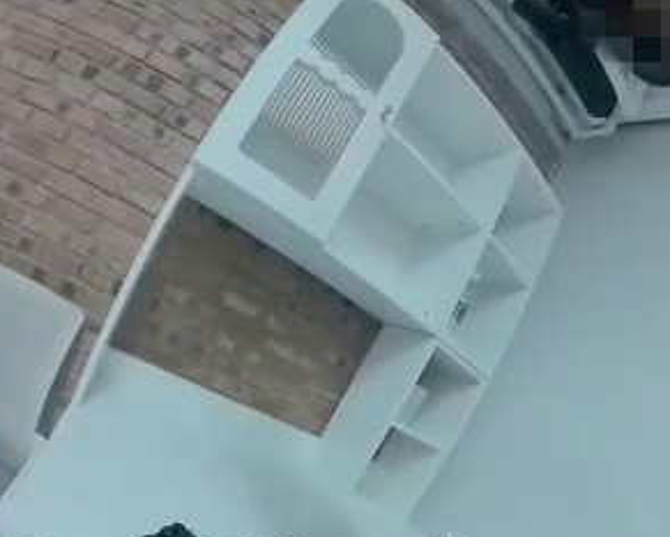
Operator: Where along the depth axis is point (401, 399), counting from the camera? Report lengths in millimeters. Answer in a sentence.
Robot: Point (401, 399) is at a depth of 852 mm.
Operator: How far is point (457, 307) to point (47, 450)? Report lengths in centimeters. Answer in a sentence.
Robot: Measured point to point, point (457, 307) and point (47, 450) are 102.1 cm apart.
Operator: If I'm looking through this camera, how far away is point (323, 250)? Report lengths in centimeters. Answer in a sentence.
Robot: The depth of point (323, 250) is 74.4 cm.
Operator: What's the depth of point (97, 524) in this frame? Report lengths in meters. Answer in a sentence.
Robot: Point (97, 524) has a depth from the camera of 0.262 m.
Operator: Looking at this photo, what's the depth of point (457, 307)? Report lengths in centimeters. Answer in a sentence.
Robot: Measured from the camera, point (457, 307) is 101.5 cm away.
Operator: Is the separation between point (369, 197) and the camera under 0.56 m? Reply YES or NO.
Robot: NO
